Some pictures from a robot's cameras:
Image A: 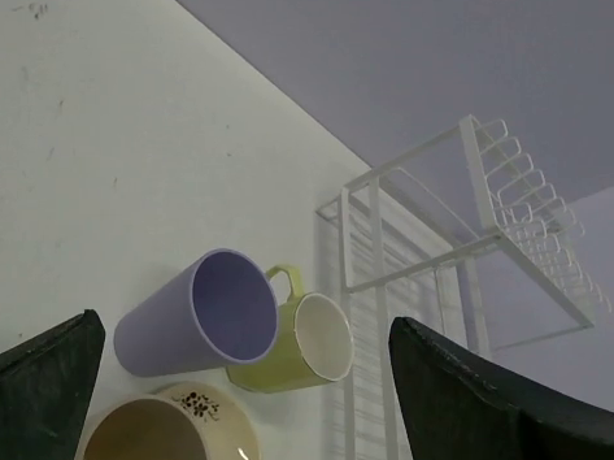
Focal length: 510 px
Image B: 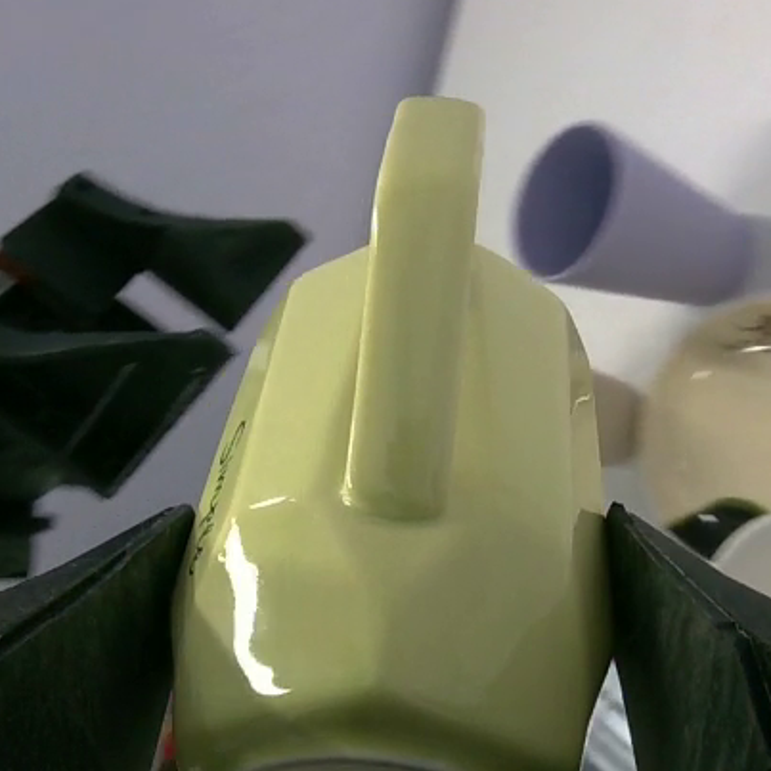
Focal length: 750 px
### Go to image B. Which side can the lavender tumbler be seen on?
right

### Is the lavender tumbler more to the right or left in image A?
left

